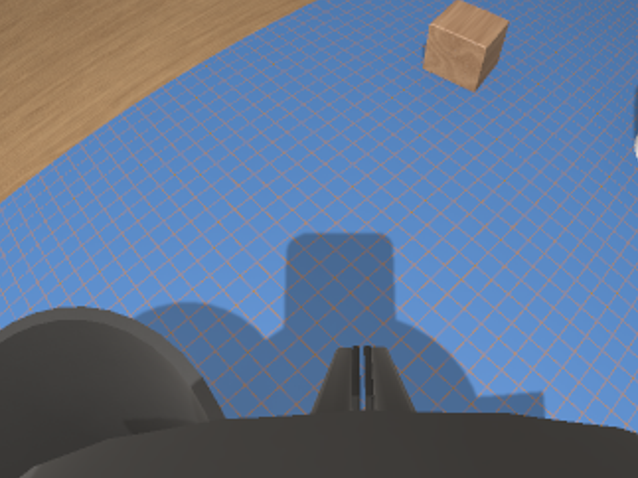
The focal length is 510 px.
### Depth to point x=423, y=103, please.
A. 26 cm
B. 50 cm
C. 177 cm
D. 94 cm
A. 26 cm

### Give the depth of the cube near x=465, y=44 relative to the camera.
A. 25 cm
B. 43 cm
A. 25 cm

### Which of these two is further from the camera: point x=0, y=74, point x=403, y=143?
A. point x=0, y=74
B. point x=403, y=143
A. point x=0, y=74

